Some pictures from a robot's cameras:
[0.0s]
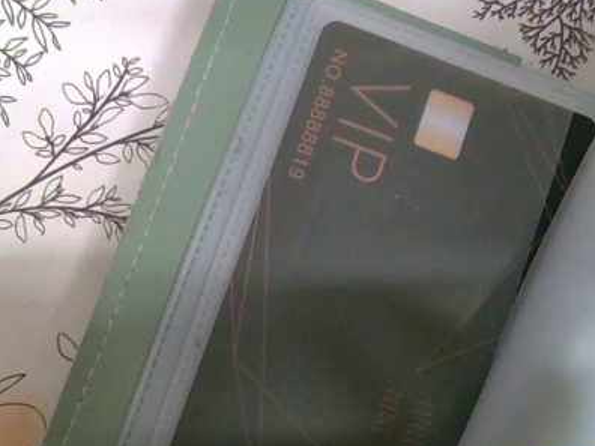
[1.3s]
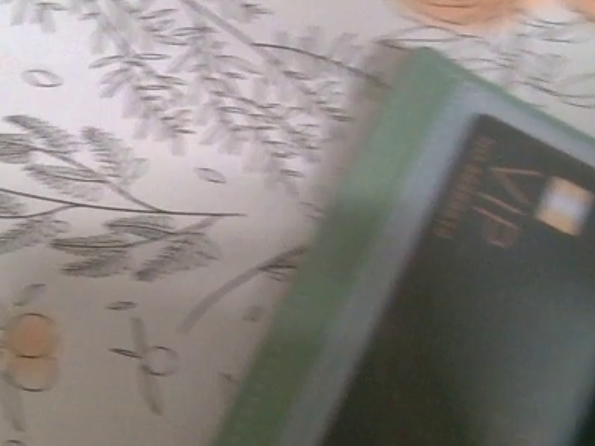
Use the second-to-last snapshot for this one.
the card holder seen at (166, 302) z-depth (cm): 10
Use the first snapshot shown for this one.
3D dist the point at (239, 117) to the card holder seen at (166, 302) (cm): 3
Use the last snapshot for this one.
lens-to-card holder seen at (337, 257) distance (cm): 14
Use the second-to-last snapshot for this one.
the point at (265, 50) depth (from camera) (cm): 11
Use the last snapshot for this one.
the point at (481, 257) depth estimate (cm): 14
